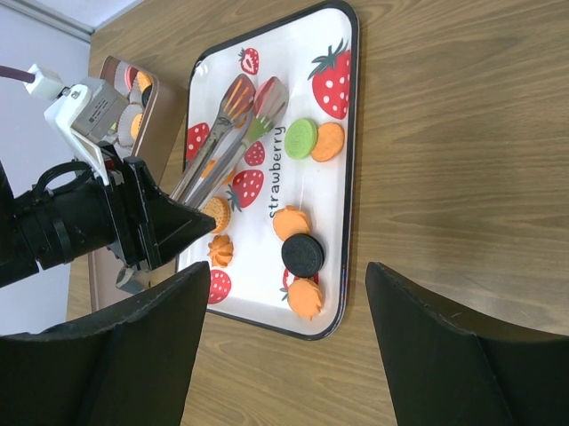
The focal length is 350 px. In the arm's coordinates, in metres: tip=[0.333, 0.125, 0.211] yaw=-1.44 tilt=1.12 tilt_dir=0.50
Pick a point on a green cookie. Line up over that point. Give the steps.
Green cookie: pixel (300, 137)
Where the gripper would land: (423, 253)
Gap right in the picture: about -0.119 m
Gap up in the picture: about 0.126 m
Picture right, in the arm's axes = (cos(yaw), sin(yaw)) = (cos(-1.44), sin(-1.44)) = (0.130, -0.991)
Picture up, in the arm's axes = (-sin(yaw), cos(yaw)) = (0.991, 0.130)
Move = gap right * picture right + gap up * picture up = -0.119 * (0.130, -0.991) + 0.126 * (0.991, 0.130) = (0.109, 0.134) m
Target = tip + move = (0.333, 0.125) + (0.109, 0.134) = (0.442, 0.259) m
Distance to move = sqrt(0.109^2 + 0.134^2) = 0.173 m
Lined up already (within 0.02 m)? 0.173 >= 0.02, so no
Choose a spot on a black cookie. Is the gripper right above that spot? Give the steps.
Black cookie: pixel (303, 252)
Where the gripper would land: (423, 253)
Gap right in the picture: about -0.111 m
Gap up in the picture: about 0.001 m
Picture right, in the arm's axes = (cos(yaw), sin(yaw)) = (cos(-1.44), sin(-1.44)) = (0.130, -0.991)
Picture up, in the arm's axes = (-sin(yaw), cos(yaw)) = (0.991, 0.130)
Move = gap right * picture right + gap up * picture up = -0.111 * (0.130, -0.991) + 0.001 * (0.991, 0.130) = (-0.013, 0.110) m
Target = tip + move = (0.333, 0.125) + (-0.013, 0.110) = (0.320, 0.235) m
Distance to move = sqrt((-0.013)^2 + 0.110^2) = 0.111 m
Lined up (within 0.02 m)? 0.111 >= 0.02, so no
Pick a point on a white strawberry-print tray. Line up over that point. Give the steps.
White strawberry-print tray: pixel (297, 49)
Where the gripper would land: (423, 253)
Gap right in the picture: about -0.128 m
Gap up in the picture: about 0.235 m
Picture right, in the arm's axes = (cos(yaw), sin(yaw)) = (cos(-1.44), sin(-1.44)) = (0.130, -0.991)
Picture up, in the arm's axes = (-sin(yaw), cos(yaw)) = (0.991, 0.130)
Move = gap right * picture right + gap up * picture up = -0.128 * (0.130, -0.991) + 0.235 * (0.991, 0.130) = (0.216, 0.157) m
Target = tip + move = (0.333, 0.125) + (0.216, 0.157) = (0.549, 0.282) m
Distance to move = sqrt(0.216^2 + 0.157^2) = 0.267 m
Lined up already (within 0.02 m)? 0.267 >= 0.02, so no
